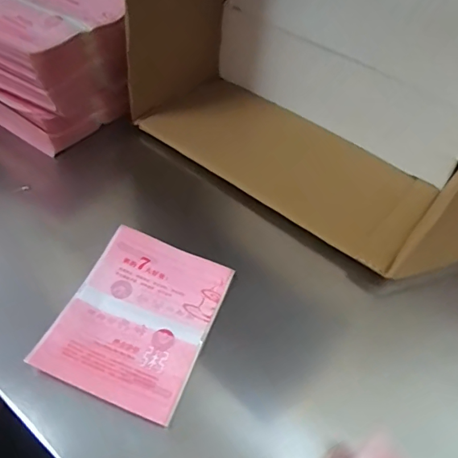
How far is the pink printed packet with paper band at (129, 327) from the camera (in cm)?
39.0
